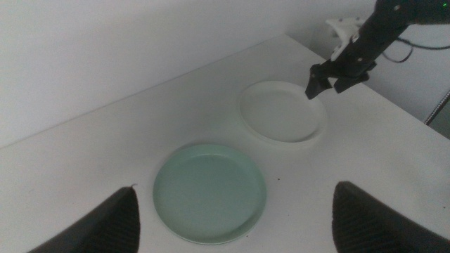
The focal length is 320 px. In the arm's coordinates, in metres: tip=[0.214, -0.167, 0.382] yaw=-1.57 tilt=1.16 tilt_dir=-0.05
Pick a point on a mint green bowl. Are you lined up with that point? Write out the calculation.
Mint green bowl: pixel (209, 185)
Spot straight below the gripper: below the image
Offset right in the image ≈ 0.001 m
Offset up in the image ≈ 0.251 m
Image right, in the arm's axes = (cos(yaw), sin(yaw)) = (cos(-1.57), sin(-1.57)) = (0.001, -1.000)
Image up, in the arm's axes = (-sin(yaw), cos(yaw)) = (1.000, 0.001)
Move = offset right · image right + offset up · image up = 0.001 · (0.001, -1.000) + 0.251 · (1.000, 0.001) = (0.251, -0.001) m
Target = tip + move = (0.214, -0.167) + (0.251, -0.001) = (0.465, -0.168) m
Distance to move = √(0.251² + (-0.001)²) = 0.251 m
Lined up (within 0.02 m)? 0.251 ≥ 0.02, so no
